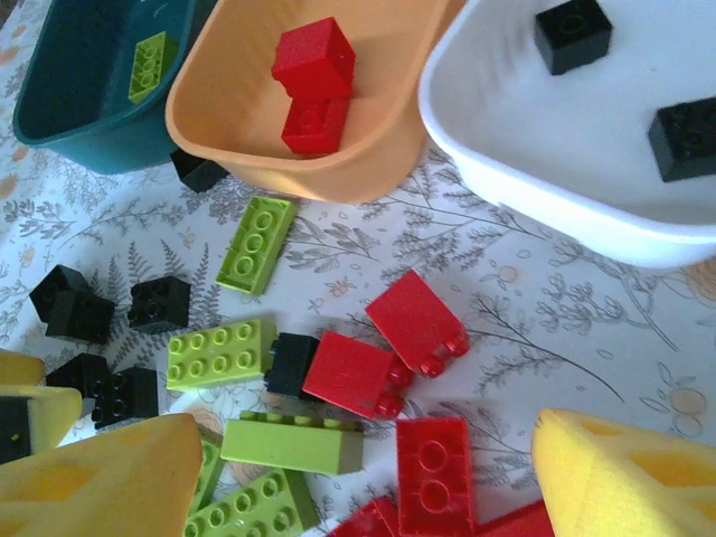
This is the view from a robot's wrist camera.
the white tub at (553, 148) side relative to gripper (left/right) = right
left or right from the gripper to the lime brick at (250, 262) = left
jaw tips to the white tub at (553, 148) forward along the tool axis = 18 centimetres
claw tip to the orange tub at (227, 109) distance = 28 centimetres
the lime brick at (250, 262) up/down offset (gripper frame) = down by 4 centimetres
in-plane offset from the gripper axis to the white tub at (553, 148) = right by 11 centimetres; up by 3 centimetres
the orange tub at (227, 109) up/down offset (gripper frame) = up by 4 centimetres
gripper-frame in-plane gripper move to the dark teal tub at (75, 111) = left by 25 centimetres; up by 4 centimetres
